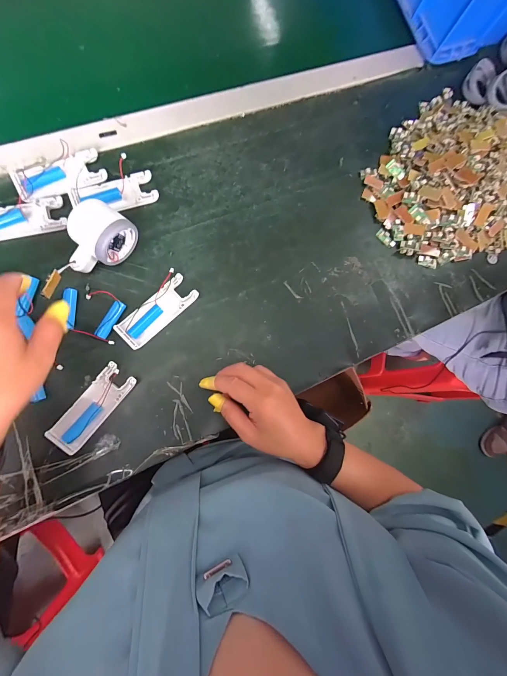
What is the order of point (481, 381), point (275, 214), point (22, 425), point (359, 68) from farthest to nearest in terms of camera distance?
point (481, 381)
point (359, 68)
point (275, 214)
point (22, 425)

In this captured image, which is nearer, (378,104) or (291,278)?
(291,278)

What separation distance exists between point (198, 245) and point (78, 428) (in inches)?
10.68

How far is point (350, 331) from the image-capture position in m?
0.393

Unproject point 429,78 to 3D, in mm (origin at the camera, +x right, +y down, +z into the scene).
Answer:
(298, -441, 470)

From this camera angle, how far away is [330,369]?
0.379 m

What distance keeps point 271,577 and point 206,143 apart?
1.681ft

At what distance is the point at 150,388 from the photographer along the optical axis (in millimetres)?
345

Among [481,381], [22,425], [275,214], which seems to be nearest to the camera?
[22,425]

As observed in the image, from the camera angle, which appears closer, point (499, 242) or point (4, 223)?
point (4, 223)

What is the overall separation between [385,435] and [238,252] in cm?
109.0

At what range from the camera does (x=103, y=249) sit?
31.5 centimetres

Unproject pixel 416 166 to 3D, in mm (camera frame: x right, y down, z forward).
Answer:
(246, -259, 419)

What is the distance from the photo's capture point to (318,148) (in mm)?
427

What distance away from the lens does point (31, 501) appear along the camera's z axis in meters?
0.308

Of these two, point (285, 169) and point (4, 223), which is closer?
point (4, 223)

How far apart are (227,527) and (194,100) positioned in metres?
0.545

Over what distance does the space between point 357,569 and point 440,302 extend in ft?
1.191

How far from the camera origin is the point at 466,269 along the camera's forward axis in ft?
1.425

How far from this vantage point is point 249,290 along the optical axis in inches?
15.05

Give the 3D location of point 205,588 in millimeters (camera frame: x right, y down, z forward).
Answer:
(-38, 199, 220)

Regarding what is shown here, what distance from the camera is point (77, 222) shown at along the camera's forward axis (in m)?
0.315

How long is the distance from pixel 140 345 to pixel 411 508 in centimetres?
36.6
